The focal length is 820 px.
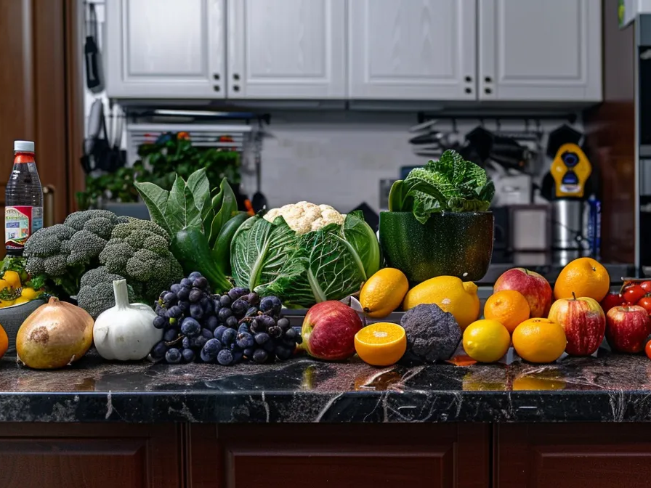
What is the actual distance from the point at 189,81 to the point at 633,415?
3.12 metres

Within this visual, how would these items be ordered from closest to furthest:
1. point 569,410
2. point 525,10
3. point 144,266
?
point 569,410 → point 144,266 → point 525,10

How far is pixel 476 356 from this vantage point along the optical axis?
1.21 metres

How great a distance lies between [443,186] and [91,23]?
10.3ft

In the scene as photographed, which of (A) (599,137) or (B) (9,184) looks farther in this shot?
(A) (599,137)

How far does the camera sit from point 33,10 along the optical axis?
3.97 metres

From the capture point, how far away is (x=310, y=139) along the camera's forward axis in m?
4.22

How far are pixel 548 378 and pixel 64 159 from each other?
3.46m

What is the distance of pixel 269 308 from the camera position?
4.15 ft

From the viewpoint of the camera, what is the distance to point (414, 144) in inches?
165

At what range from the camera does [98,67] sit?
163 inches

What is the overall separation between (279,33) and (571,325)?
283 cm

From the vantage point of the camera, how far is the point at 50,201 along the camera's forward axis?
4.03m

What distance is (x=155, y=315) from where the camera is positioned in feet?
4.26

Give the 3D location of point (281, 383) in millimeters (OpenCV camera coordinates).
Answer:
(-58, 188, 1106)

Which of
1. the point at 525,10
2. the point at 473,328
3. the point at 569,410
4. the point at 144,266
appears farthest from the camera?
the point at 525,10

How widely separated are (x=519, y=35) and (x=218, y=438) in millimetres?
3114

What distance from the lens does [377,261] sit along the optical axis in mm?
1538

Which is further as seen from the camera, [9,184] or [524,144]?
[524,144]

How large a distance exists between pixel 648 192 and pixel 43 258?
2.70m

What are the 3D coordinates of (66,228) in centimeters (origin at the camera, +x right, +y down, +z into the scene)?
(-46, -3, 151)

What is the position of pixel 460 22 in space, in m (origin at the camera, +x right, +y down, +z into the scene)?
(0.63, -1.03, 3.74)

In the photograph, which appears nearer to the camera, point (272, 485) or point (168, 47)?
point (272, 485)
